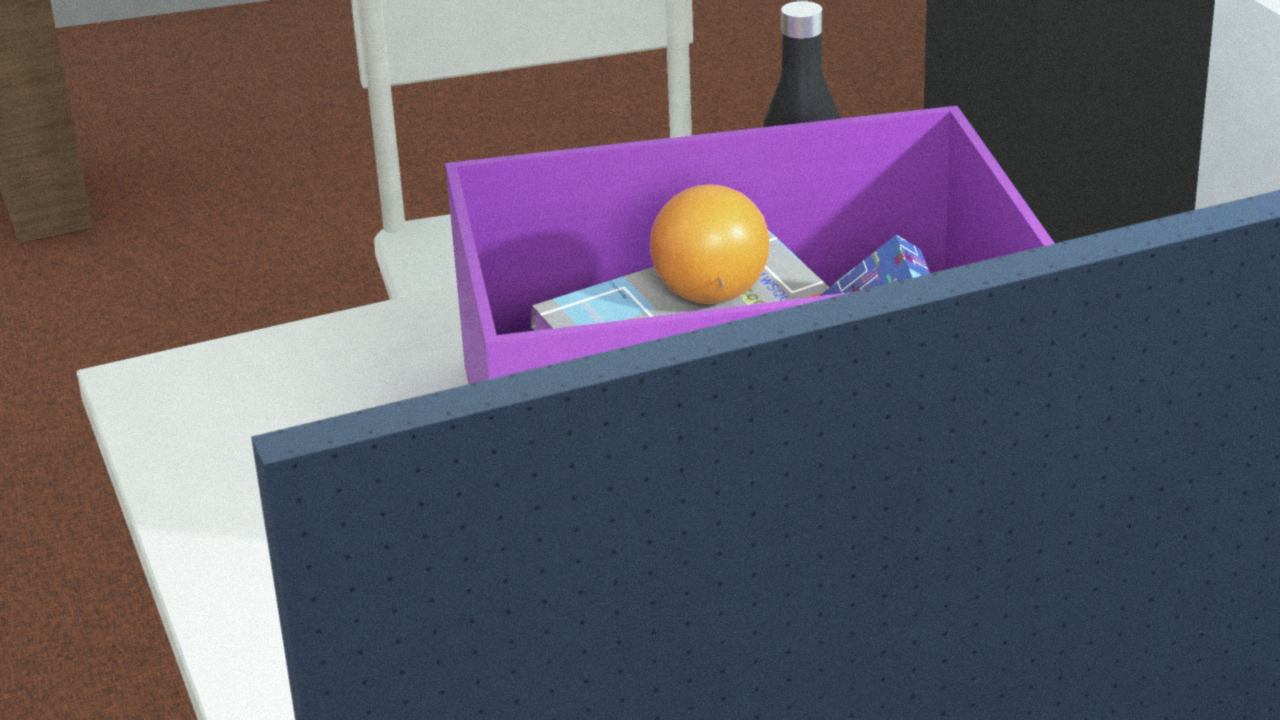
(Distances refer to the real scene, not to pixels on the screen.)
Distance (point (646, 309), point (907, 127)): 0.8ft.
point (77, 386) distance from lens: 11.4ft.
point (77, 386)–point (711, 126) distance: 4.3ft.
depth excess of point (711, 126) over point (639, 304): 8.5ft.
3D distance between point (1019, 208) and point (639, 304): 0.9ft.
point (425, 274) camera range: 9.1ft.
